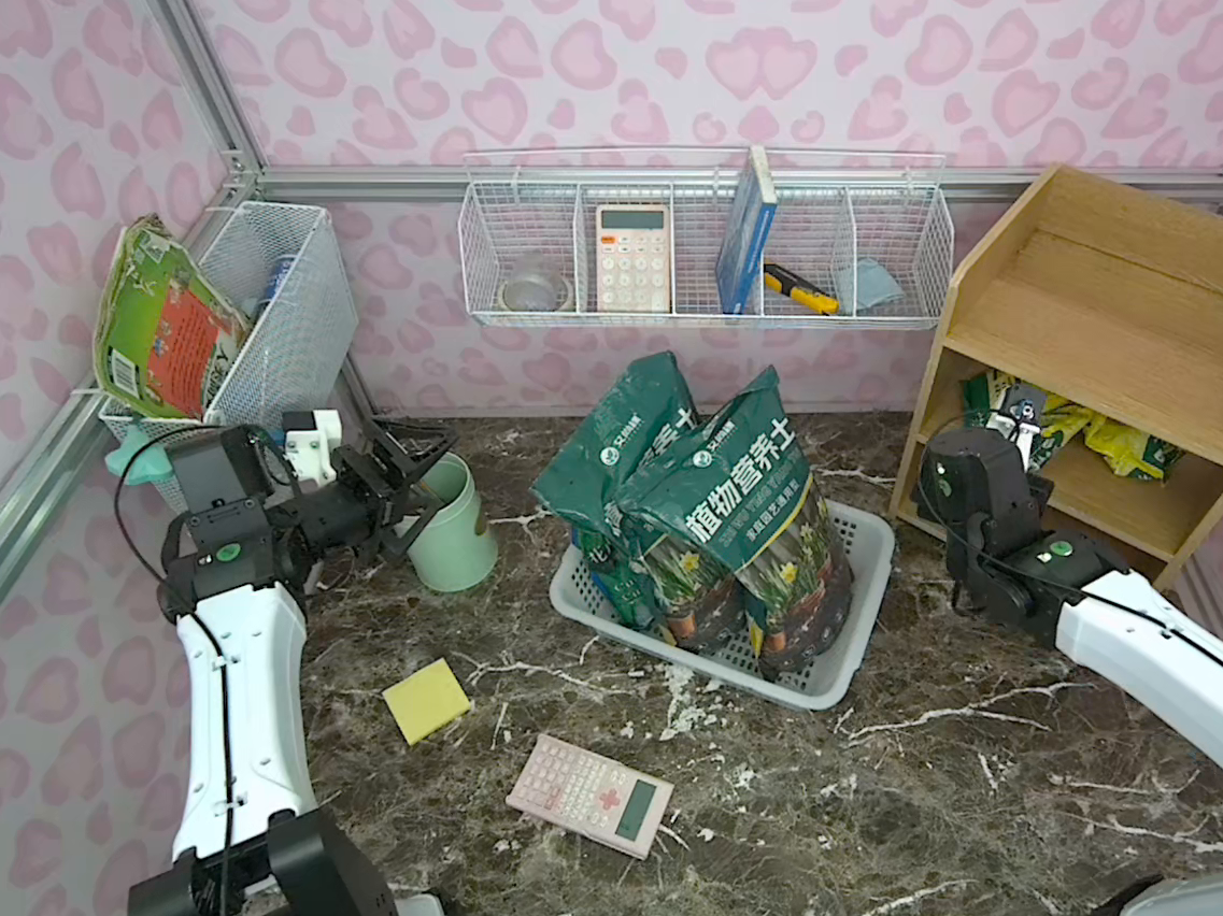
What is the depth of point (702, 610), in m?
0.88
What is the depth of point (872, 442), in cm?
119.5
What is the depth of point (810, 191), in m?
0.97
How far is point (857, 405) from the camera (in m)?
1.25
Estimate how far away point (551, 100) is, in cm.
92.0
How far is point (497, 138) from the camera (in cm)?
95.0
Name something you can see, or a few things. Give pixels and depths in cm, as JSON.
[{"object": "blue book", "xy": [747, 223], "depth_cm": 89.0}, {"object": "clear glass bowl", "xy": [522, 292], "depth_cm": 98.4}, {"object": "yellow sticky note pad", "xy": [421, 704], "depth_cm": 93.6}, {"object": "green red snack bag", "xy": [162, 334], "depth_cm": 74.3}, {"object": "pink calculator in basket", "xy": [634, 270], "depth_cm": 96.5}, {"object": "white plastic basket", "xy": [867, 537], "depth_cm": 98.3}]
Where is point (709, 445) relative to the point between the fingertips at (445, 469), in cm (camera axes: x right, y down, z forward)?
25.1, -2.5, 7.4
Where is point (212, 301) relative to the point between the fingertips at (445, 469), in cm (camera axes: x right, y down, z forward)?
-25.3, -17.1, 5.1
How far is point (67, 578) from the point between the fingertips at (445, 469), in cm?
33.8
